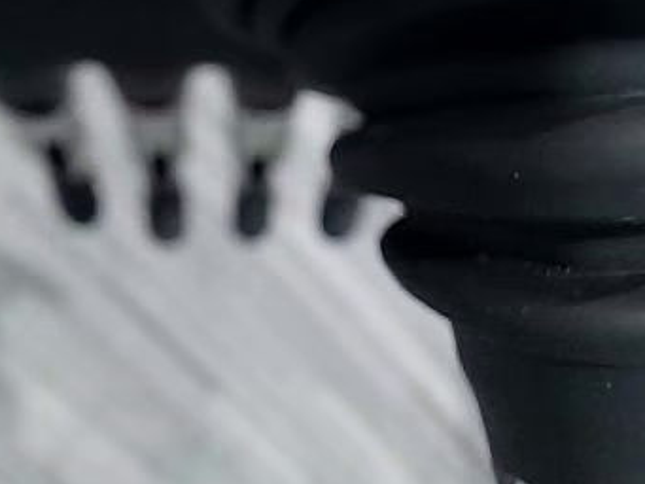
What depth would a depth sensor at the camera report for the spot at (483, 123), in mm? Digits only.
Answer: 70
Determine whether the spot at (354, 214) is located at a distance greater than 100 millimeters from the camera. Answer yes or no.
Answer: Yes
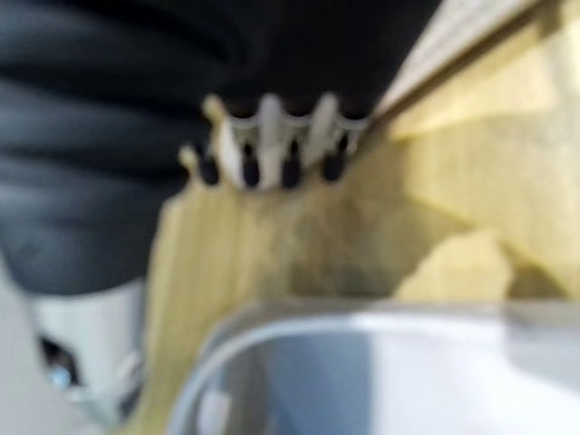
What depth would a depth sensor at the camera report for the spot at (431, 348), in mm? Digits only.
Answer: 119
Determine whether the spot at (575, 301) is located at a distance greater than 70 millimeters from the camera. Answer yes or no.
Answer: Yes
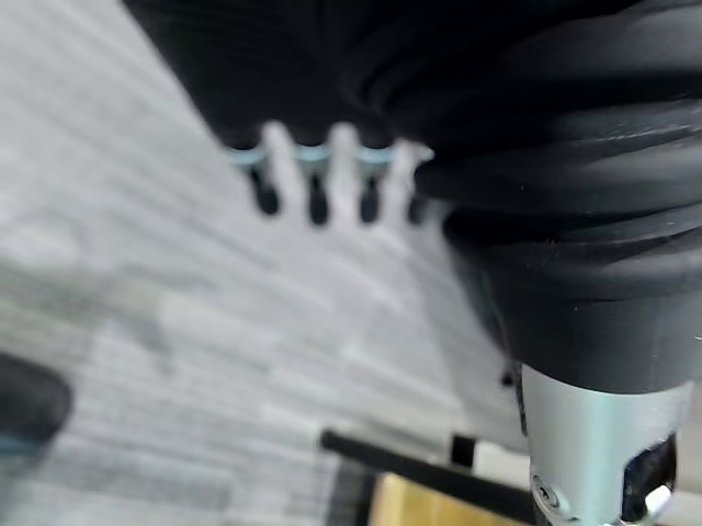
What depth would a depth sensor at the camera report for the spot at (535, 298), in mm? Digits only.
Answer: 75
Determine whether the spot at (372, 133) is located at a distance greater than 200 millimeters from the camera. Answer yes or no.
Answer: No
